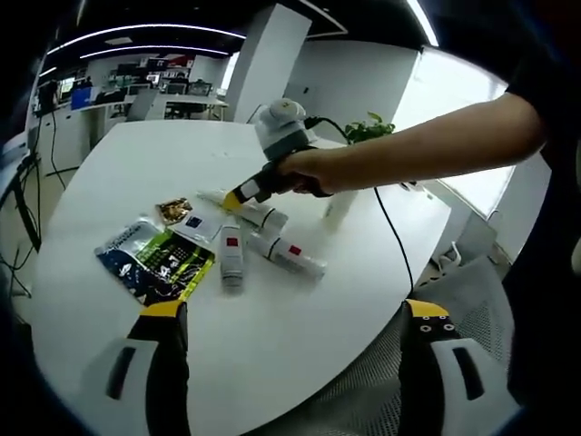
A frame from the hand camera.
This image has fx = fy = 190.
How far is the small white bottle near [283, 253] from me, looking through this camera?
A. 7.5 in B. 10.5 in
B
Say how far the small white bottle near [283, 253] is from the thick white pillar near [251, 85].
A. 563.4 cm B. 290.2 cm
B
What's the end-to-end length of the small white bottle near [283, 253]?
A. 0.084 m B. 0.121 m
B
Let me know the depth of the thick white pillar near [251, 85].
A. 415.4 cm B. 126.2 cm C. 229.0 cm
C
